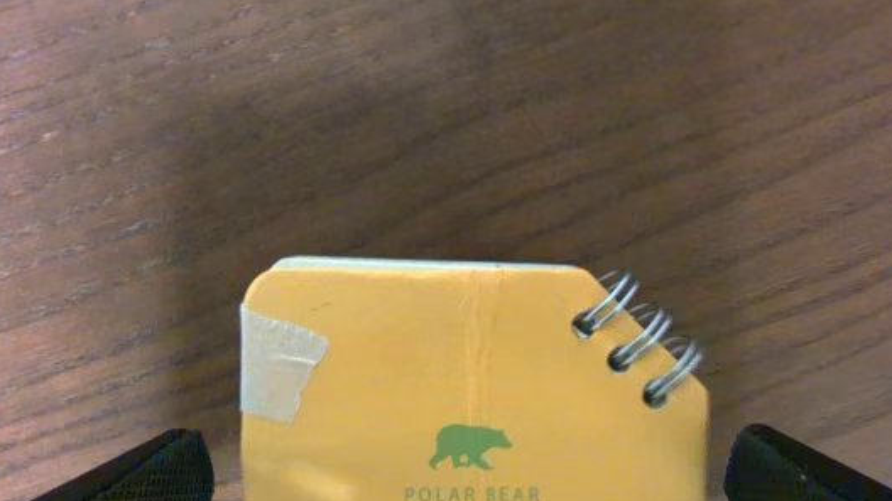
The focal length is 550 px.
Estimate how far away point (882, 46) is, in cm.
11.1
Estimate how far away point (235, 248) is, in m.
0.108
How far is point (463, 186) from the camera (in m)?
0.109
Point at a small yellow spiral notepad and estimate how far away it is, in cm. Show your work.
Position in the image: (460, 451)
Edges: (243, 416), (706, 418)
Size in the image = sqrt((706 - 243)**2 + (418 - 416)**2) = 463 px
Actual size ~ 7.9 cm
Distance from the camera = focal length * actual size / size in the image = 550 * 7.9 / 463 = 9.4 cm
